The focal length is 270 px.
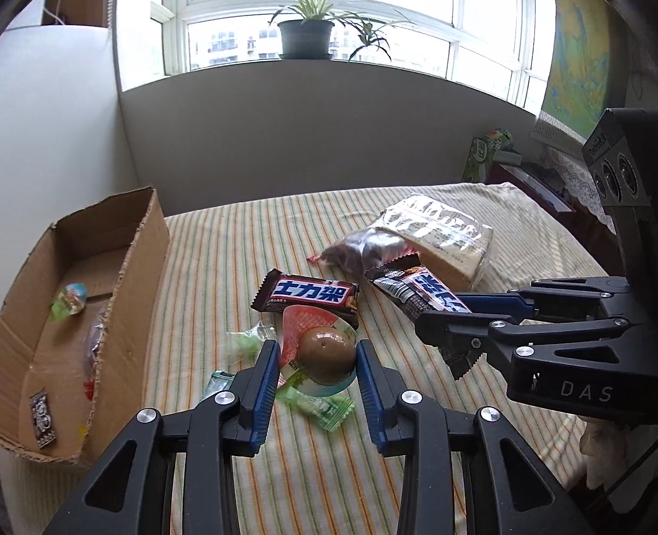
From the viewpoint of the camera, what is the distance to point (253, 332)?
173 millimetres

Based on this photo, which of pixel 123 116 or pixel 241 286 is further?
pixel 123 116

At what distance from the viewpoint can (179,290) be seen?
0.680 ft

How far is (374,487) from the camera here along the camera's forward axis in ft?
0.358

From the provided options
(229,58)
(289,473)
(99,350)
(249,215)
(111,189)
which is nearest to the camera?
(99,350)

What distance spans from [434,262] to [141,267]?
23.8 cm

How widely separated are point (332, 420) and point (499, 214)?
37.5 cm

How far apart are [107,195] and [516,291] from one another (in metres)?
0.680

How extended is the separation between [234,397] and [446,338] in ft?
0.314

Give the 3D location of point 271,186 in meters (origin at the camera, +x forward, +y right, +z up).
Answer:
(0.732, -0.164, 0.234)

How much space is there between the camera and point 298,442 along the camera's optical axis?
5.05 inches

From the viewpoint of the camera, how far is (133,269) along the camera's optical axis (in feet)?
0.496

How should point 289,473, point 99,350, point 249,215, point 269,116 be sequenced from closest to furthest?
point 99,350 → point 289,473 → point 249,215 → point 269,116

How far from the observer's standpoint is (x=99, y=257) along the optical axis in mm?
227

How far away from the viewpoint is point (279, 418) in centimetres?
13.9

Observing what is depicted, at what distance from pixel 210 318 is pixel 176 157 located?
0.601 metres

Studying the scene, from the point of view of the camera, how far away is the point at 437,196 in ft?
1.178

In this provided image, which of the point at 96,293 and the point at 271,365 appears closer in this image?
the point at 271,365

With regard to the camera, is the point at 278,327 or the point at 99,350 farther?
the point at 278,327

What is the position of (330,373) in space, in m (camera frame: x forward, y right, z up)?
(0.105, 0.001, -0.044)

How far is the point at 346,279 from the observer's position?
22.8cm

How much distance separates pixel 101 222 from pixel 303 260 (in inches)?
9.38

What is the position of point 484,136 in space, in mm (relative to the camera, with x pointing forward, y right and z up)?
(797, 591, 500)
